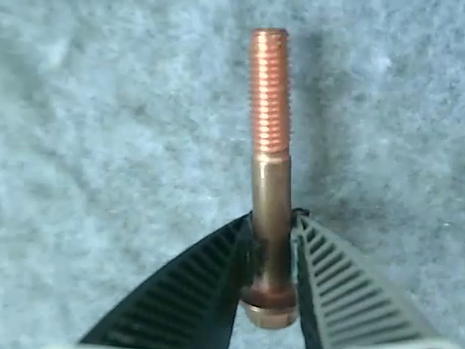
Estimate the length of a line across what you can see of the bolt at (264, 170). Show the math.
True size ≈ 7.8 cm
Edges: (260, 29), (270, 328)
Apparent size = sqrt((270 - 260)^2 + (328 - 29)^2) = 299 px
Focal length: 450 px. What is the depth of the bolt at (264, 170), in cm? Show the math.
Distance = focal length * true size / apparent size = 450 * 7.8 / 299 = 11.7 cm
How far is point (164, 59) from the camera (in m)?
0.114
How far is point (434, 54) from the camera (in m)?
0.113
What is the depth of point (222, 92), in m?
0.118
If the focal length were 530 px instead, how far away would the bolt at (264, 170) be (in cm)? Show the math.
Distance = focal length * true size / apparent size = 530 * 7.8 / 299 = 13.8 cm
